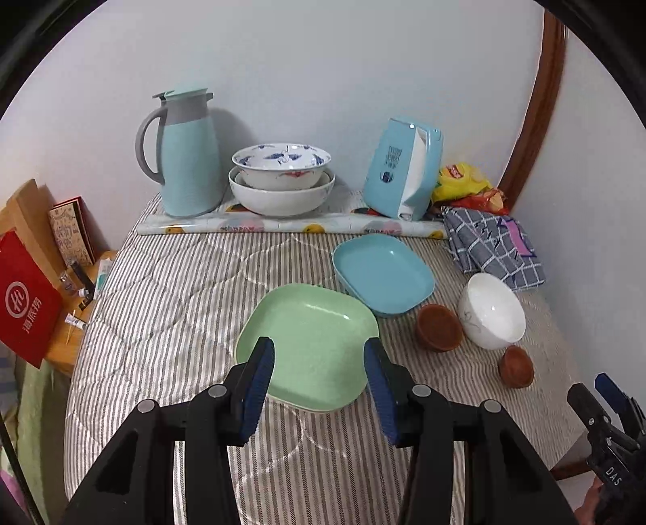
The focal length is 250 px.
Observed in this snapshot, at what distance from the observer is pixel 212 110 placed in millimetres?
392

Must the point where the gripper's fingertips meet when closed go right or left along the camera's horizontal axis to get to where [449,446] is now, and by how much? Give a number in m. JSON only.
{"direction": "right", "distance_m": 0.036}

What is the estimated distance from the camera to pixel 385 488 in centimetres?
18.4

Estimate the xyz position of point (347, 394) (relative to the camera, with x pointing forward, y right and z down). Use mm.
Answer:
(236, 30, 117)

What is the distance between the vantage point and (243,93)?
379 millimetres

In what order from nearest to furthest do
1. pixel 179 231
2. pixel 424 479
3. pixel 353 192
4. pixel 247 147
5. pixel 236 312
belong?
pixel 424 479 < pixel 236 312 < pixel 179 231 < pixel 247 147 < pixel 353 192

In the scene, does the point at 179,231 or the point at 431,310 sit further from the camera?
the point at 179,231

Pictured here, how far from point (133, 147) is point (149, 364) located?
0.497 m

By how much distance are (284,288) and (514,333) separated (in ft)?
1.117

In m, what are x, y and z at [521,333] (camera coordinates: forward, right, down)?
(0.265, 0.293, 0.077)

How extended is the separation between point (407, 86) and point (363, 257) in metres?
0.409

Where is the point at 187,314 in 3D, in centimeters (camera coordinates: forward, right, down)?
(29.6, -17.4, 4.5)

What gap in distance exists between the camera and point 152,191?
48.7cm

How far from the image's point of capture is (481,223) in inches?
16.79

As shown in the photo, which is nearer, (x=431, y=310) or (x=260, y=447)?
(x=260, y=447)

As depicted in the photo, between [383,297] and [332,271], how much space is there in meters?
0.086

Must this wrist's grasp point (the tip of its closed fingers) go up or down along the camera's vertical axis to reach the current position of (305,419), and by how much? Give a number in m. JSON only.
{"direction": "down", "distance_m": 0.111}

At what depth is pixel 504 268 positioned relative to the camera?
34.9cm

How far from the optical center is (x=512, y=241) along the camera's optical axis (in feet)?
1.403

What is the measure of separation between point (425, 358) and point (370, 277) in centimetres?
14.5

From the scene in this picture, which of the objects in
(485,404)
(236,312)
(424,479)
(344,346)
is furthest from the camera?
(236,312)

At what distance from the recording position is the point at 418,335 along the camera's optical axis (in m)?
0.291

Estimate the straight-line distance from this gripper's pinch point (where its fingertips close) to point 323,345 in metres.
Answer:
0.160

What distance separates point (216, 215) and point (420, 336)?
389 millimetres

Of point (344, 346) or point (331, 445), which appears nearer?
point (331, 445)

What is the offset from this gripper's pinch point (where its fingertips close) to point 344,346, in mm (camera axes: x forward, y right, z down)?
(153, 30, 42)

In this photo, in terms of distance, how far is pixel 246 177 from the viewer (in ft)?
1.233
